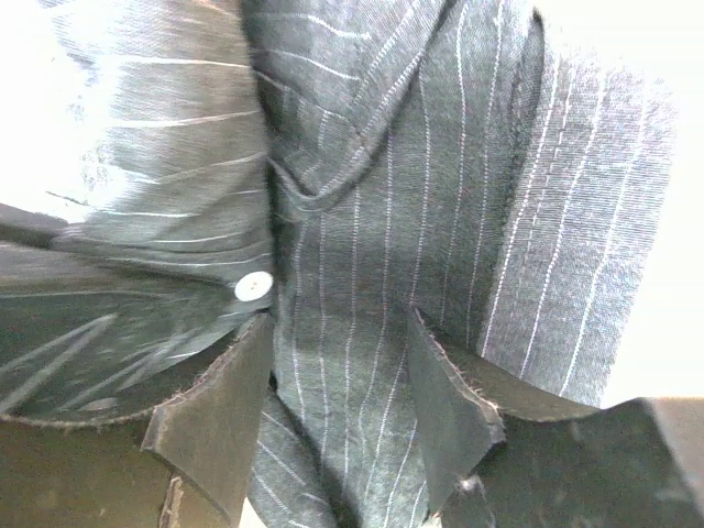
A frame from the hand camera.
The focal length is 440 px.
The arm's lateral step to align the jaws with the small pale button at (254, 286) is 2.7 centimetres left.
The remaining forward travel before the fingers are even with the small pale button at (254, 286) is 0.6 centimetres.
